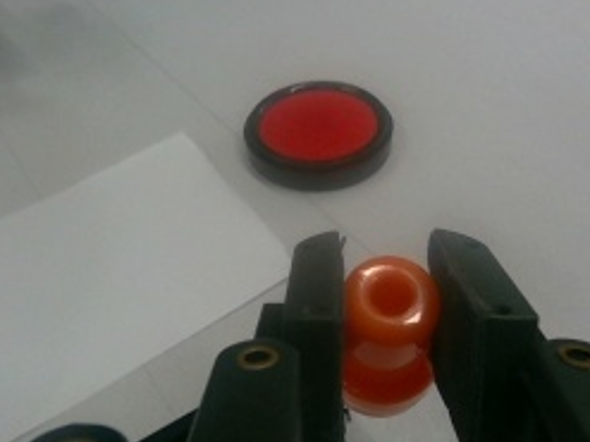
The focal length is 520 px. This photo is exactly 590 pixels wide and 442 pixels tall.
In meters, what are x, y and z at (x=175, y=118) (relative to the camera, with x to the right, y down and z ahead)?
(-0.061, -0.053, 0.279)

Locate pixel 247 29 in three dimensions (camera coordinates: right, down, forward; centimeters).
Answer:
(-2.9, -12.2, 34.0)

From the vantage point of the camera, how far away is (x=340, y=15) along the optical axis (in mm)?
344

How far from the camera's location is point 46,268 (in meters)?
0.21

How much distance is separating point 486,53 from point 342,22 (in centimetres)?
9.4

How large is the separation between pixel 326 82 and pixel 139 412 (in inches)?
6.99

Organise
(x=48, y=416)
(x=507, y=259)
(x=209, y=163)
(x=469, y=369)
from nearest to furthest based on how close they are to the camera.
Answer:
(x=469, y=369)
(x=48, y=416)
(x=507, y=259)
(x=209, y=163)

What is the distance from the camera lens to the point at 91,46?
0.34 m

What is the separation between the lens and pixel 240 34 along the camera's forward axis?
338 mm

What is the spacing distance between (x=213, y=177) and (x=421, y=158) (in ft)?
0.32

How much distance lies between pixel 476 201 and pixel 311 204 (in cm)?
7.1

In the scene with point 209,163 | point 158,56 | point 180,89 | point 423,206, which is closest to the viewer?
point 423,206

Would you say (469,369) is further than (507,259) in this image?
No

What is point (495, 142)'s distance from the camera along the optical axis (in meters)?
0.24

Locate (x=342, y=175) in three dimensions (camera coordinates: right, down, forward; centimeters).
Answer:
(2.1, -1.9, 22.4)

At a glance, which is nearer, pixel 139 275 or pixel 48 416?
pixel 48 416

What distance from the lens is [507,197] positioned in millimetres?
217

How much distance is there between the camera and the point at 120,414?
168 millimetres

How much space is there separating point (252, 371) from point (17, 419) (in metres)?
0.14

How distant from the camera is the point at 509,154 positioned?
0.24 m

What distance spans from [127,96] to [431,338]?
25.5cm

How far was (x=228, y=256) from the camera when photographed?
0.21 m

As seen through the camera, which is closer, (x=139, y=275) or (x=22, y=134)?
(x=139, y=275)
